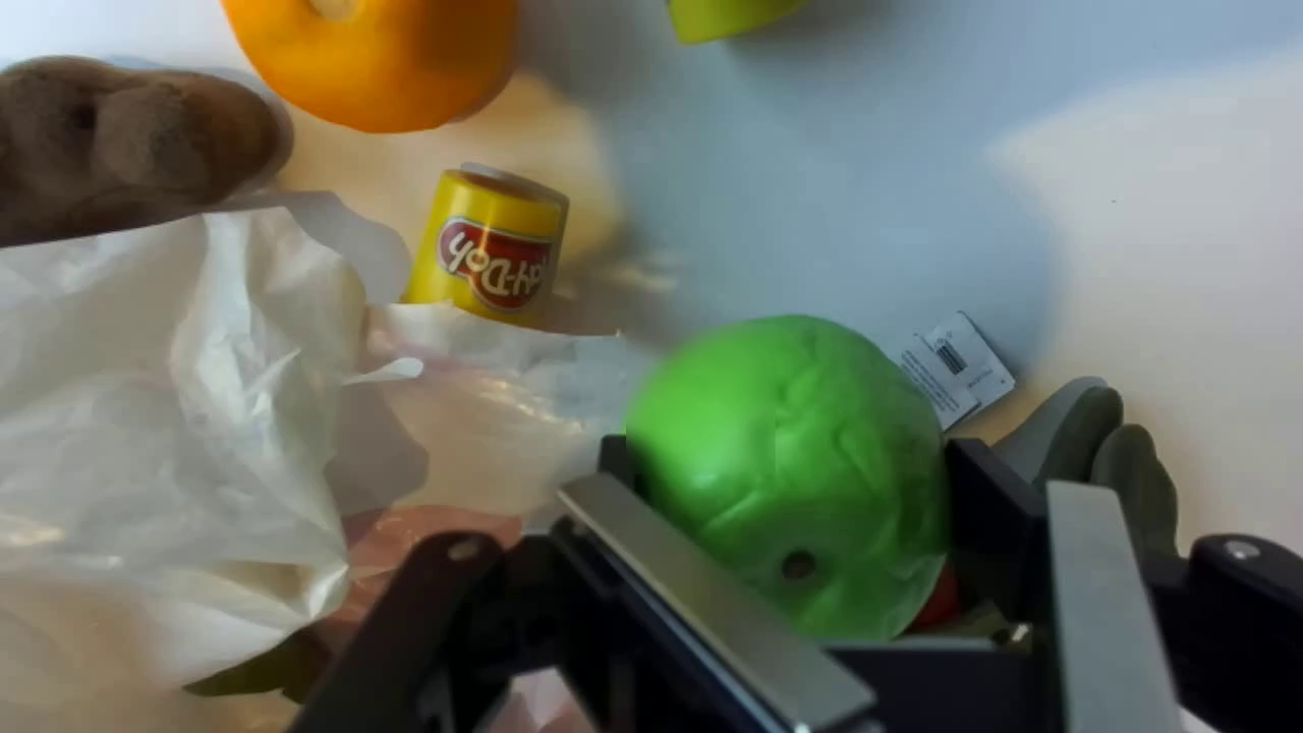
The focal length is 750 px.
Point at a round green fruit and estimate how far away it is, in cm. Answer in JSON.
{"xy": [785, 431], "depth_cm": 13.7}
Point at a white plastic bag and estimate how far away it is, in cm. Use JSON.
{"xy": [183, 322], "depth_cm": 20.2}
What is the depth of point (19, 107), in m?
0.202
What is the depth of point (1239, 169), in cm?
22.5
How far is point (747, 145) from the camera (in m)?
0.240
